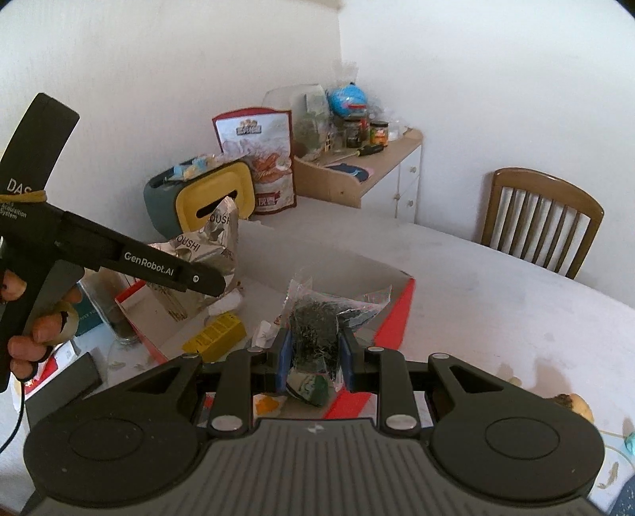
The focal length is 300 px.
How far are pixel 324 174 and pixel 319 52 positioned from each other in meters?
0.601

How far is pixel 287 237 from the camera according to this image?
0.378 meters

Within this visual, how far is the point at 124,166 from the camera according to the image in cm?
50.1

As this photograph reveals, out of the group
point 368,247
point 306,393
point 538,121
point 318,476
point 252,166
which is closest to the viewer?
point 318,476

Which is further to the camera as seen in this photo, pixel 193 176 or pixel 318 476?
pixel 193 176

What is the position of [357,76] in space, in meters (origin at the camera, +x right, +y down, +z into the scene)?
(0.172, -0.759, 1.013)

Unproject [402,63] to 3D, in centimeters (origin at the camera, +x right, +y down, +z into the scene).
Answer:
(32.9, -75.5, 89.2)

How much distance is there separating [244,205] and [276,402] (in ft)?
1.346

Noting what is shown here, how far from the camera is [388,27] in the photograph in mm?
822

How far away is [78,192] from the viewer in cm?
43.1

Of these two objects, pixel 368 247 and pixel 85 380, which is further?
pixel 368 247

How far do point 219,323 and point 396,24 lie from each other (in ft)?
3.741

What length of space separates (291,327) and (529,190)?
1.024 m

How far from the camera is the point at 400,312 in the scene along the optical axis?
28.8cm

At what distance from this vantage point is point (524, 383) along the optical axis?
28.2 centimetres

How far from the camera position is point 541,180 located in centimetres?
74.5

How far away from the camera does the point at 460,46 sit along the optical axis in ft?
2.409

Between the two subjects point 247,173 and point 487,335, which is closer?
point 487,335

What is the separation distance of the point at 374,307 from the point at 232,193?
469mm

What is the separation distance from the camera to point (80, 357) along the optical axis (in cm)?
33.9

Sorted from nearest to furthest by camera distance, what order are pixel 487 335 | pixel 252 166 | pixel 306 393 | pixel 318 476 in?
pixel 318 476
pixel 306 393
pixel 487 335
pixel 252 166

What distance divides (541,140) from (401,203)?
1.955 ft

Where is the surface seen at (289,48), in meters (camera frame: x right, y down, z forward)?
(-0.080, -0.681, 0.752)
